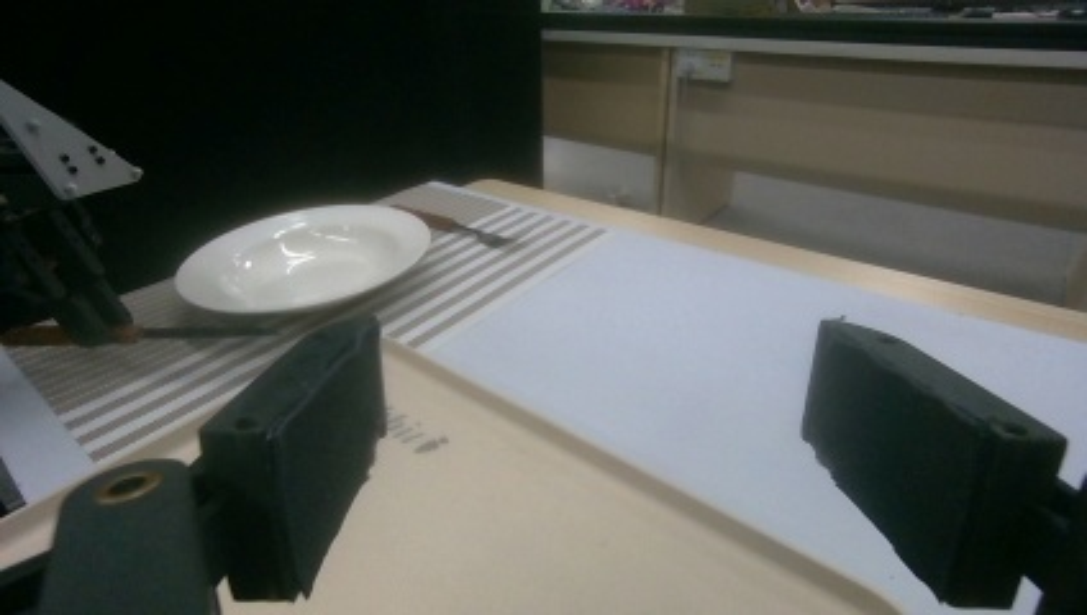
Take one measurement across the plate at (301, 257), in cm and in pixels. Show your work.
Actual size ≈ 20.6 cm
Opposite edges: (179, 292), (430, 229)
Apparent size = √((430 - 179)² + (292 - 229)²) = 259 px
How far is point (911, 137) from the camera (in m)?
1.066
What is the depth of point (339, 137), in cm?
68.7
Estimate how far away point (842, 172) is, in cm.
115.3
